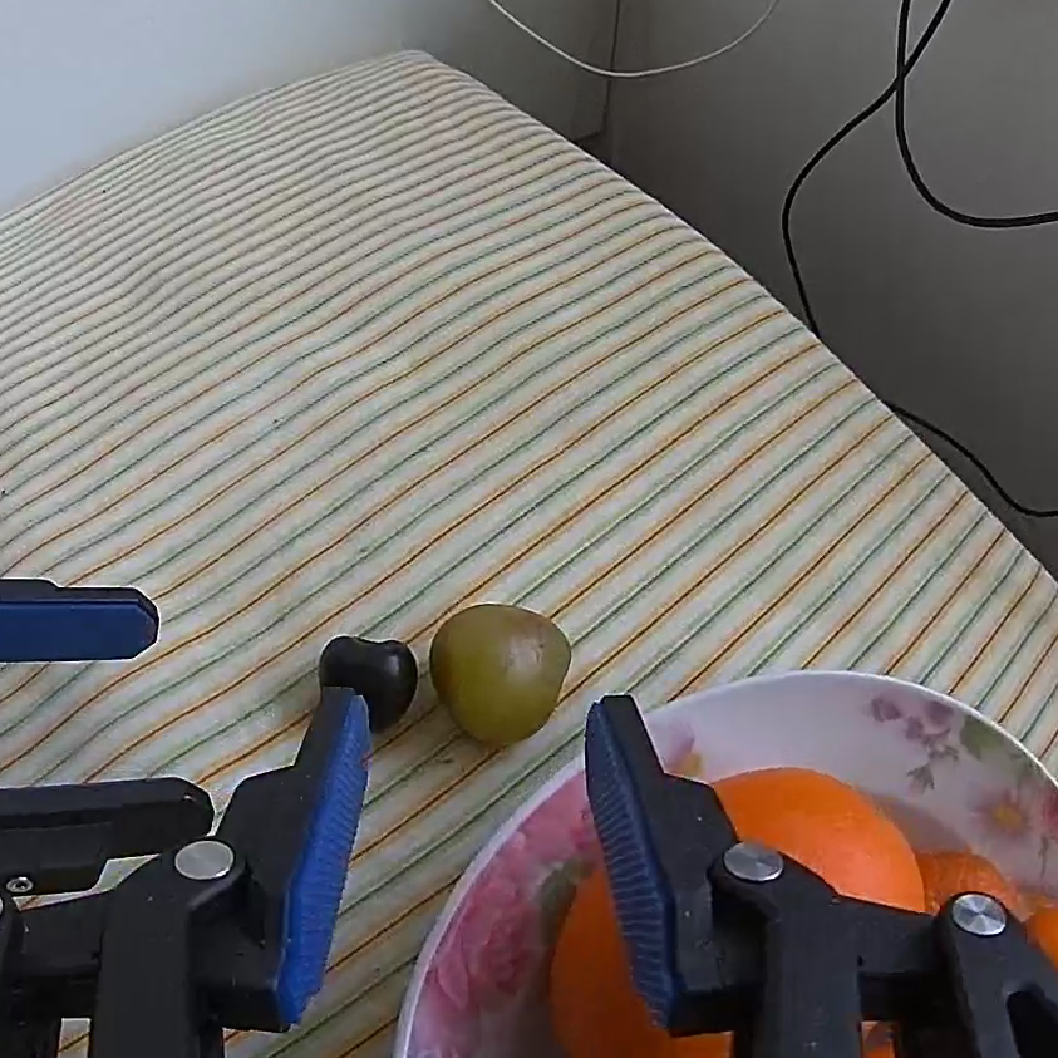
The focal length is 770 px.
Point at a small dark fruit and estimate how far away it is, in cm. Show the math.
Location: (370, 669)
Opposite edges: (332, 640), (410, 704)
Size in pixels = sqrt((410 - 332)^2 + (704 - 640)^2) = 101 px
Physical size: about 2.4 cm
Distance = focal length * physical size / size in pixels = 770 * 2.4 / 101 = 18.3 cm
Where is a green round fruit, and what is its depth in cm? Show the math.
Location: (502, 669)
Opposite edges: (430, 648), (561, 698)
Size in pixels = sqrt((561 - 430)^2 + (698 - 648)^2) = 140 px
Physical size: about 3.3 cm
Distance = focal length * physical size / size in pixels = 770 * 3.3 / 140 = 18.1 cm
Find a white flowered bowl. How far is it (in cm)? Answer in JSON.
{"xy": [1029, 769], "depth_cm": 14.4}
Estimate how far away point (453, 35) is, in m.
0.39
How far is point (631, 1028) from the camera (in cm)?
10.6
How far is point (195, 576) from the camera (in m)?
0.21
